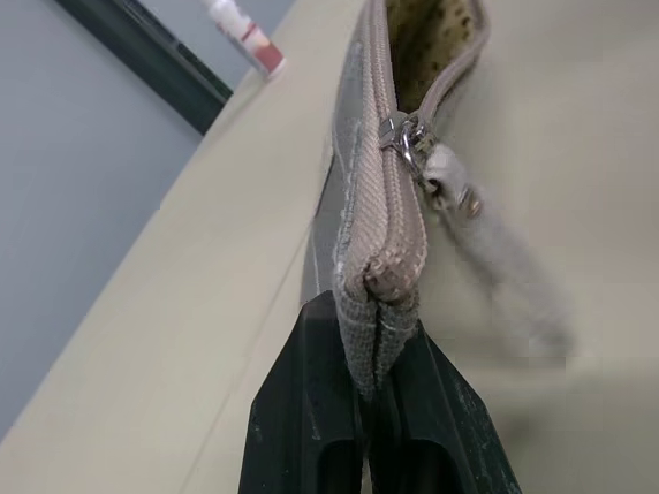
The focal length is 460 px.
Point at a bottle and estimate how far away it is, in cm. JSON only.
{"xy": [234, 23], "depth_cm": 55.3}
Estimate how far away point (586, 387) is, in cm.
11.2
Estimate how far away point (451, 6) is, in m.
0.146
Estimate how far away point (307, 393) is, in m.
0.064
